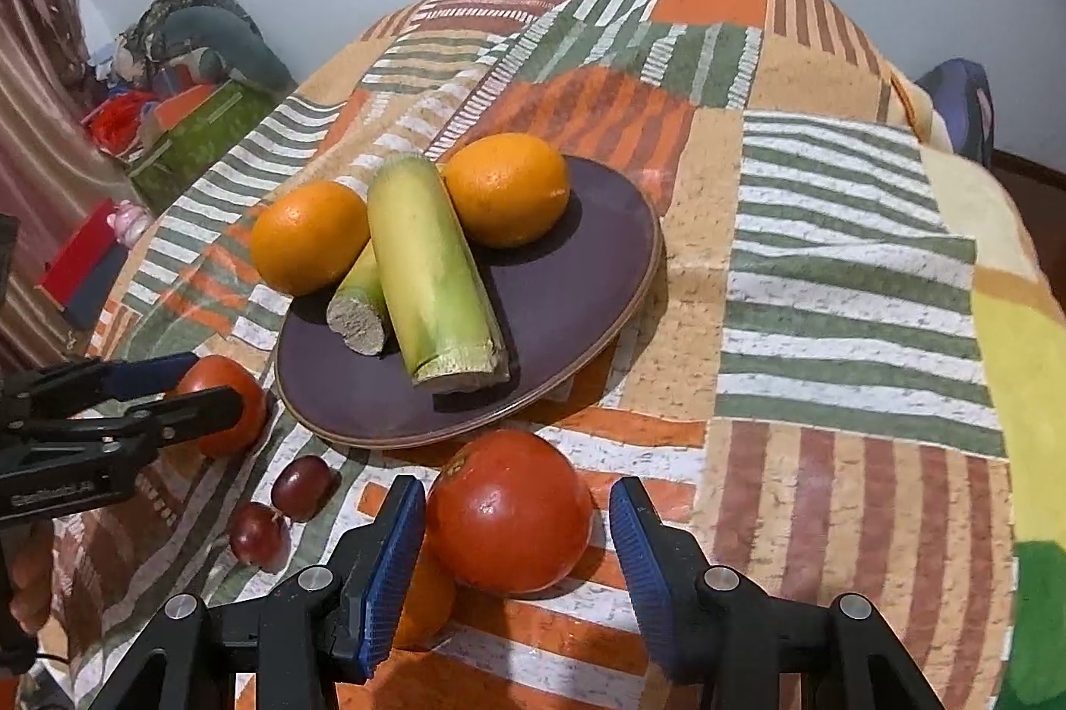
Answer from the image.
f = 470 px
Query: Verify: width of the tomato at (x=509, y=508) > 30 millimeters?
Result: yes
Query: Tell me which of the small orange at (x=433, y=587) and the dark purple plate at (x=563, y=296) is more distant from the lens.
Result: the dark purple plate
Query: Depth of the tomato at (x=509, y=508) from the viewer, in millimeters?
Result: about 111 millimeters
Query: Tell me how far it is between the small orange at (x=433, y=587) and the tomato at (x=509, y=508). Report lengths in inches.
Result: about 1.3 inches
